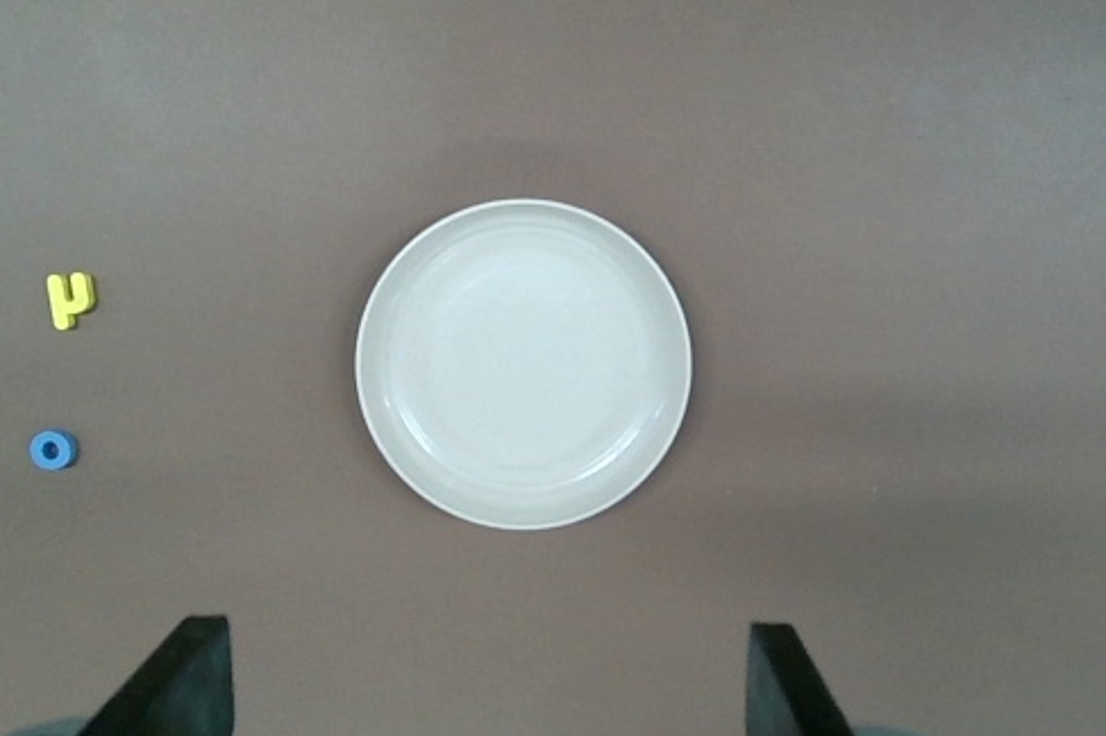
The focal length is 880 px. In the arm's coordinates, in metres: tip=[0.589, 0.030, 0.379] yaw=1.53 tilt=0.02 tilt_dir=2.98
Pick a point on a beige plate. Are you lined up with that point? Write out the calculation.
Beige plate: pixel (523, 364)
Spot straight below the gripper: (530, 357)
Error right in the picture ~ -0.004 m
Error up in the picture ~ -0.004 m
Picture right, in the arm's axes = (cos(yaw), sin(yaw)) = (cos(1.53), sin(1.53)) = (0.041, 0.999)
Picture up, in the arm's axes = (-sin(yaw), cos(yaw)) = (-0.999, 0.041)
Move = error right * picture right + error up * picture up = -0.004 * (0.041, 0.999) + (-0.004) * (-0.999, 0.041) = (0.004, -0.004) m
Target = tip + move = (0.589, 0.030) + (0.004, -0.004) = (0.593, 0.026) m
Distance to move = sqrt(0.004**2 + (-0.004)**2) = 0.006 m
Lined up (within 0.02 m)? 0.006 < 0.02, so yes
